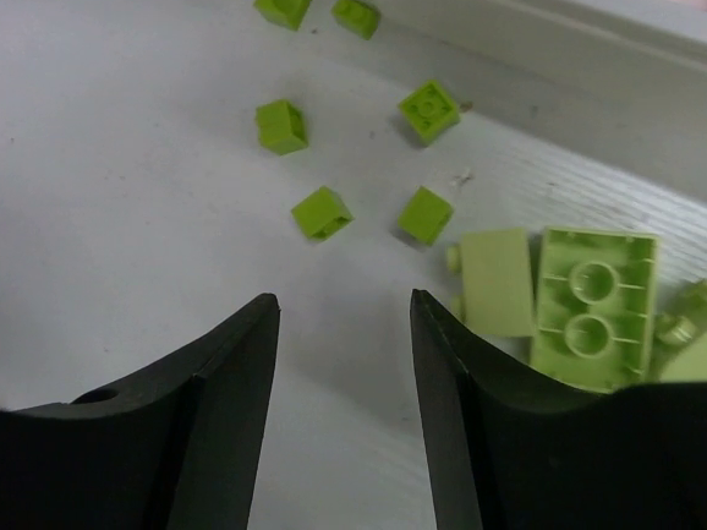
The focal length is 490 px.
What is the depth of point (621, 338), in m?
0.139
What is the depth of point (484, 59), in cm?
17.7
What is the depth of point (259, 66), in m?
0.202
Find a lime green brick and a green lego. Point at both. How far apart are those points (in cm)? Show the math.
Lime green brick: at (354, 15), depth ≈ 18.1 cm
Green lego: at (283, 0), depth ≈ 19.2 cm
Offset across the image ≈ 3.1 cm
Depth offset = 19.2 − 18.1 = 1.1 cm
Distance = √(offset across the image² + depth offset²) = √(3.1² + 1.1²) = 3.3 cm
